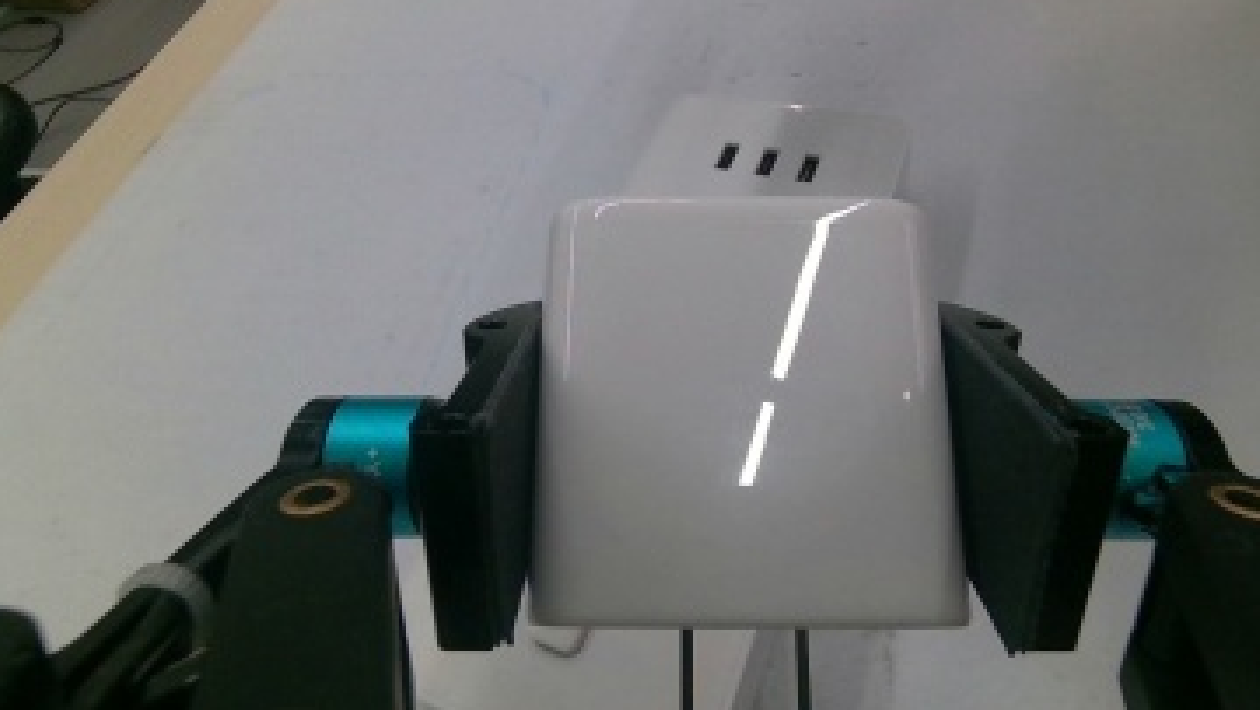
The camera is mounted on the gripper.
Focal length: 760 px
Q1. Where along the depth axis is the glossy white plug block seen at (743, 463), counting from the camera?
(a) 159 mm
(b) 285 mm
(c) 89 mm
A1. (c) 89 mm

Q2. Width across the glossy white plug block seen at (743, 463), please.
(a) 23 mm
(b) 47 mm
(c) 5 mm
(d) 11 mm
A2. (b) 47 mm

